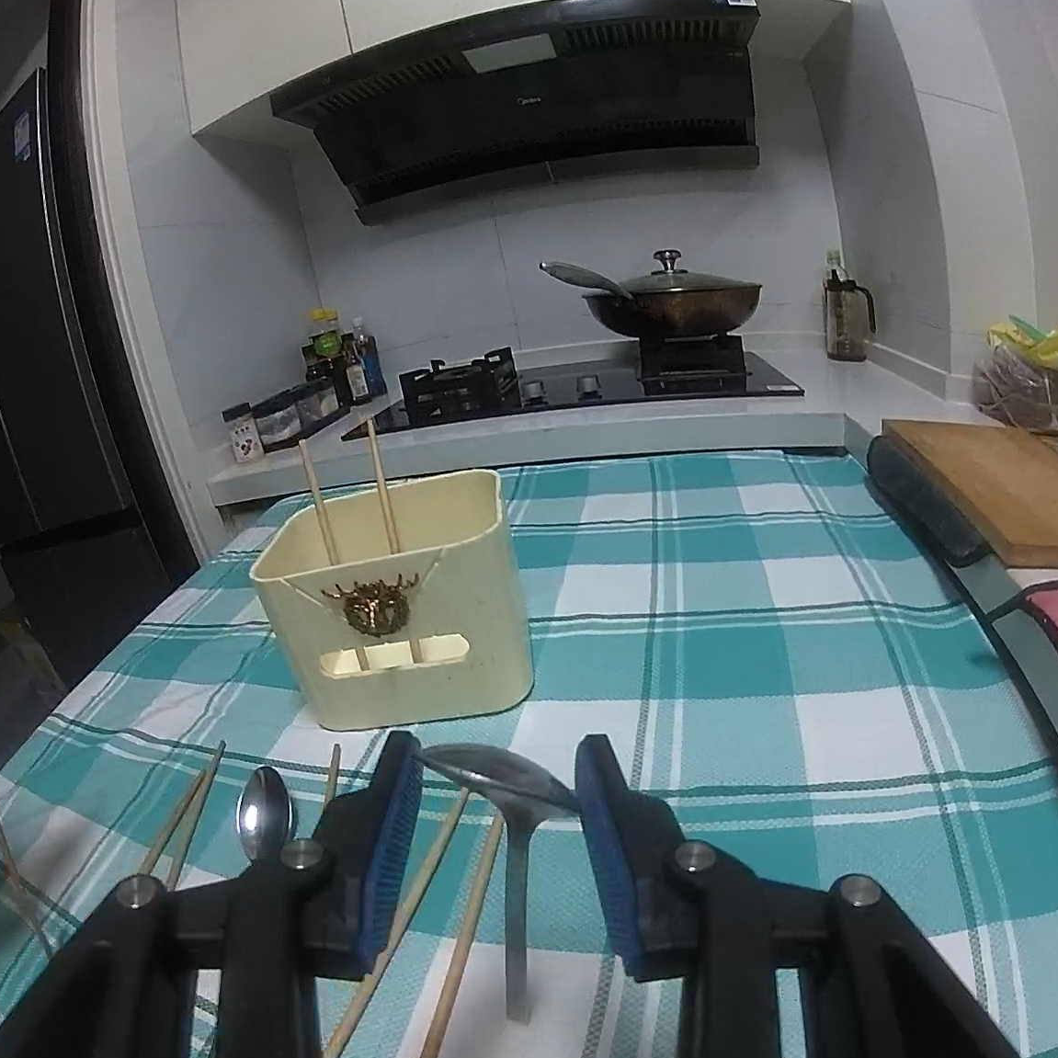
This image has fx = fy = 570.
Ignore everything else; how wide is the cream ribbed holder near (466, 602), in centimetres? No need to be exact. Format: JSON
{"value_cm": 15}

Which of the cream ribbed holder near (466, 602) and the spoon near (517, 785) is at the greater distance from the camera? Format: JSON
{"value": "cream ribbed holder"}

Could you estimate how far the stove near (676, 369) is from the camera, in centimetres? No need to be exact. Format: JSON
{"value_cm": 87}

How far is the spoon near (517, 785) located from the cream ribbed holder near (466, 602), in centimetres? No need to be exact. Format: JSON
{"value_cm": 21}

